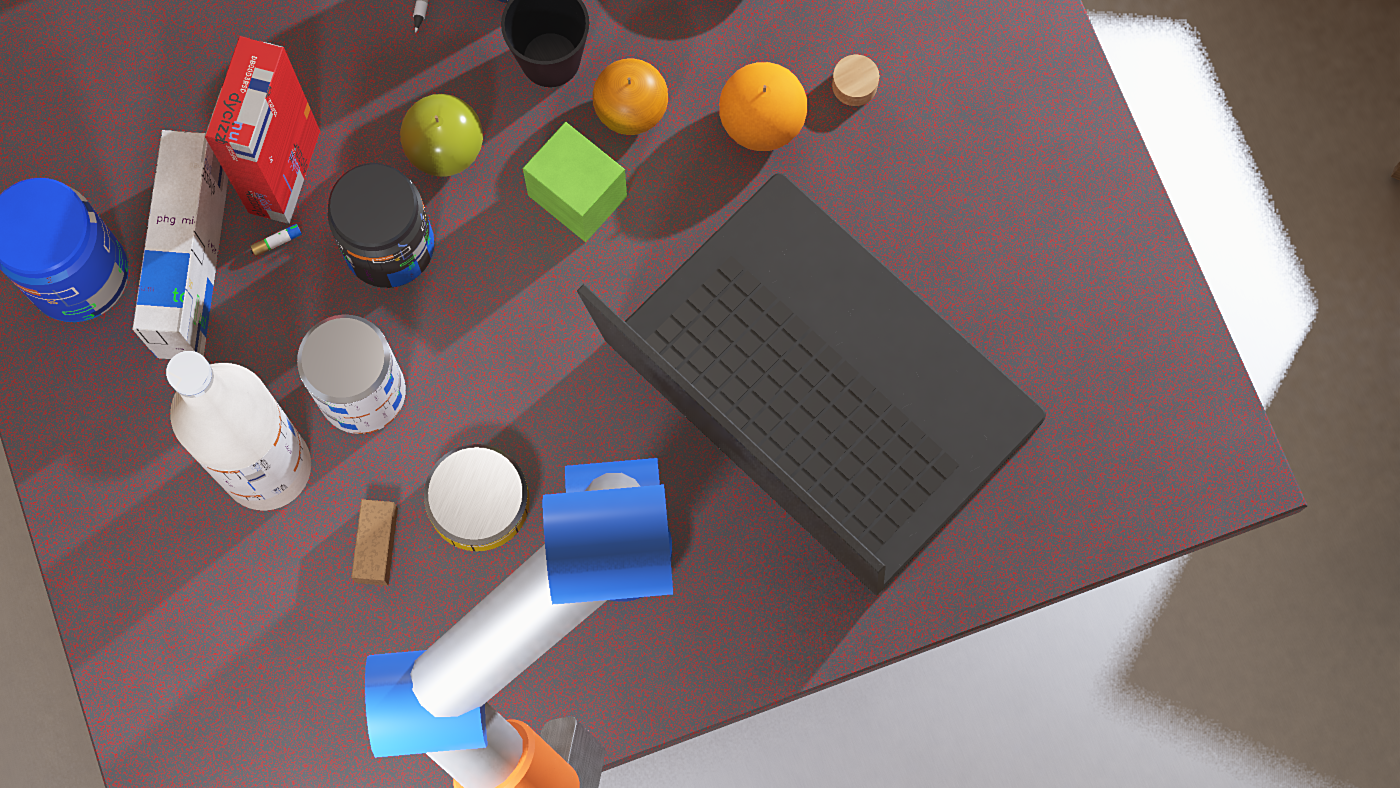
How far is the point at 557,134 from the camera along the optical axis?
1.865 m

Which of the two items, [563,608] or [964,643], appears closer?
[563,608]

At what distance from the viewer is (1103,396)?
6.172 ft

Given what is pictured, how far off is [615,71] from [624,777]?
0.997 metres

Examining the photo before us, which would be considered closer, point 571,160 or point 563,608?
point 563,608

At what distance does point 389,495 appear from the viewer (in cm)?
185.6

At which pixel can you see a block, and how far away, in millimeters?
(575, 181), 1855 millimeters

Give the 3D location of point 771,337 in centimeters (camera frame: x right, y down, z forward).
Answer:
(6.0, -4.8, 188.0)

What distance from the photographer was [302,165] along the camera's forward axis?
1.909 metres

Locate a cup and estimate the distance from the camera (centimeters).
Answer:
[546, 38], 195.7 centimeters

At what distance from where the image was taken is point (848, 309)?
188.7cm

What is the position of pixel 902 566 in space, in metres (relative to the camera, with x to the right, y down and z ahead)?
(0.167, 0.142, 1.832)

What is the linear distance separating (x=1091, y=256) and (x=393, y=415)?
61.0 cm

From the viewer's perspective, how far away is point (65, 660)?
8.577ft

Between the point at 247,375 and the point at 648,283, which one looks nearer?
the point at 247,375

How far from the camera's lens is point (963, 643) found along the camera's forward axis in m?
2.625

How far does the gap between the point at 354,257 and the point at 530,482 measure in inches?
9.30

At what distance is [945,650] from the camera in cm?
262.3

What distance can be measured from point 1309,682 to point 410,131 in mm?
1335
